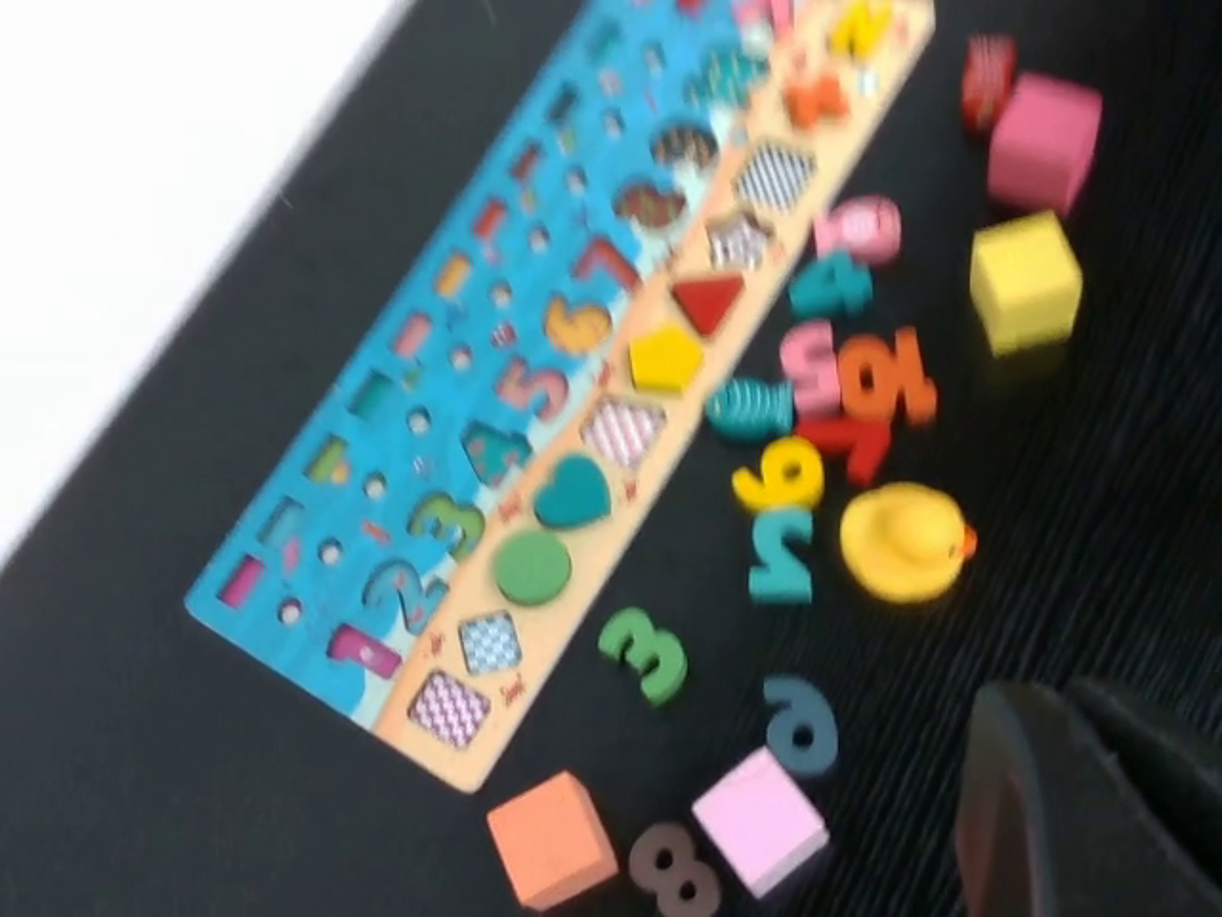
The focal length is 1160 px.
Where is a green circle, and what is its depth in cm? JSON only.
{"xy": [531, 568], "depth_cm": 52.7}
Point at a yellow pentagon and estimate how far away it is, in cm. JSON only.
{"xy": [663, 358], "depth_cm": 55.9}
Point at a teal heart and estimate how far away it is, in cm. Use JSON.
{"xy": [575, 501], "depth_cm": 53.7}
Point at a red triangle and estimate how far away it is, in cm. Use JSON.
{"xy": [707, 297], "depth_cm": 56.9}
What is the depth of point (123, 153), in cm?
59.5
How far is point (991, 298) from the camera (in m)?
0.514
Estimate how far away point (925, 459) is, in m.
0.510
